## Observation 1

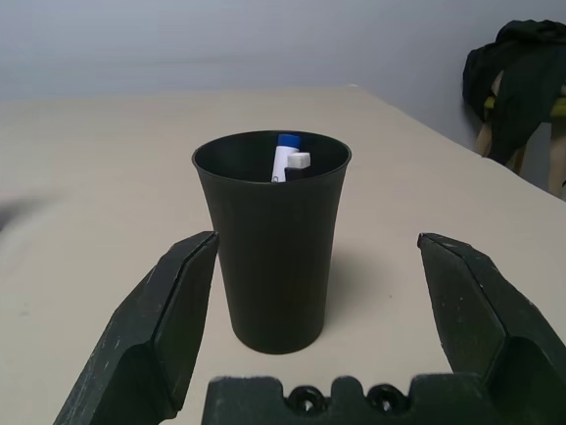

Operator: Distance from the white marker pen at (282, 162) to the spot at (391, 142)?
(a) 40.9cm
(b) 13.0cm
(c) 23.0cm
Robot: a
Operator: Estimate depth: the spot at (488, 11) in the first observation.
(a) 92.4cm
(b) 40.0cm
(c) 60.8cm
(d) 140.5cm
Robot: d
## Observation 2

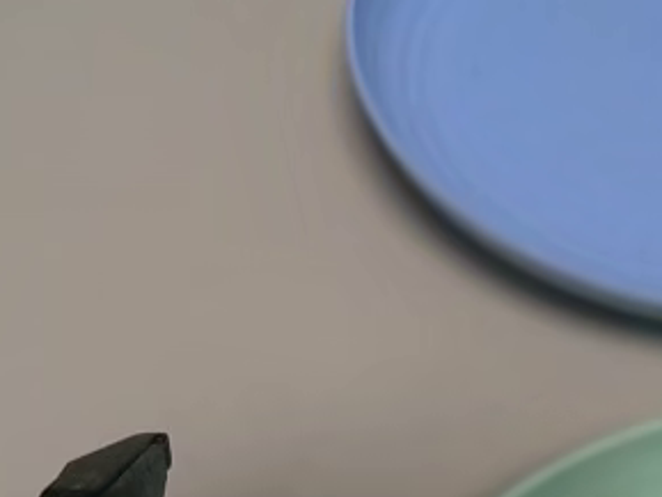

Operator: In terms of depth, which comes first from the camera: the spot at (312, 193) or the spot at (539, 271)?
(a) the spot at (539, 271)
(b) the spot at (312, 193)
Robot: a
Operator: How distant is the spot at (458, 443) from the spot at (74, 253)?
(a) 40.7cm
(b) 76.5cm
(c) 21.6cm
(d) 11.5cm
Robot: d
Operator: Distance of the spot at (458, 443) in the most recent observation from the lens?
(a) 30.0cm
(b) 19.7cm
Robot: b
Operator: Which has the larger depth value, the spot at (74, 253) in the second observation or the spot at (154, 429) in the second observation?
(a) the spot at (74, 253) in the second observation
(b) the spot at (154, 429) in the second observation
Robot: a
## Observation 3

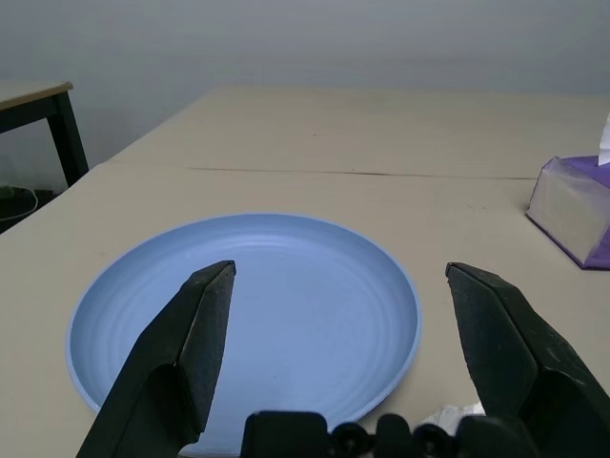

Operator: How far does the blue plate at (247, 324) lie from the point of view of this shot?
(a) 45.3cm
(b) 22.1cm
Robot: b
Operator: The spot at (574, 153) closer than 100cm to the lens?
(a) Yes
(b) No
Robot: a
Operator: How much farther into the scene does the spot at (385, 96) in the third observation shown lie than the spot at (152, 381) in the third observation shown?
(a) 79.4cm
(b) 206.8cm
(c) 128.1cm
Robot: a
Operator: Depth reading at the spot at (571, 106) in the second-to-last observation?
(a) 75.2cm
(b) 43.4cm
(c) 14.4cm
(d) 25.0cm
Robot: d
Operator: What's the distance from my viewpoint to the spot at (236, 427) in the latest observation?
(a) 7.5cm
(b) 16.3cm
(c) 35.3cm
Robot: b
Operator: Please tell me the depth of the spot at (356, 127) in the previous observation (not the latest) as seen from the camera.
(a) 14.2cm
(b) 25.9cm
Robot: b
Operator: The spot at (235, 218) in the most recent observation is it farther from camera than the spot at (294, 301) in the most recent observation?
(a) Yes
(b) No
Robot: a
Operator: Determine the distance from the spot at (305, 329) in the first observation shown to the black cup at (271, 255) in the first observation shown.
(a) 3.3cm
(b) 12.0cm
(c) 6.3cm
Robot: c
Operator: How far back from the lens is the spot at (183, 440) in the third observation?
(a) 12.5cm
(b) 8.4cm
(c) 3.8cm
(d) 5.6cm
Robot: b
